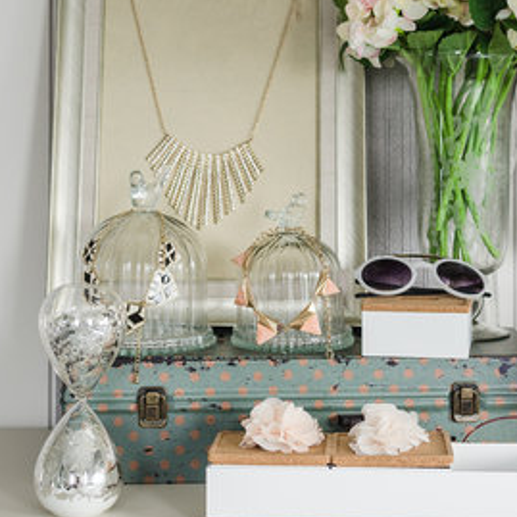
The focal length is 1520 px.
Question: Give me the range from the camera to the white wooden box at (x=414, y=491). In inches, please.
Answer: 53.9

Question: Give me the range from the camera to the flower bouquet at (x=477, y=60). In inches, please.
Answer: 62.9

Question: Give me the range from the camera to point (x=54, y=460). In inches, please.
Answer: 56.0

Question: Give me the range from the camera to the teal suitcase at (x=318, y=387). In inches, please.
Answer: 59.2

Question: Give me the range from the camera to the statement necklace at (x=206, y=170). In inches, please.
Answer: 66.9

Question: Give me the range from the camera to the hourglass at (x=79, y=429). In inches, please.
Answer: 56.4

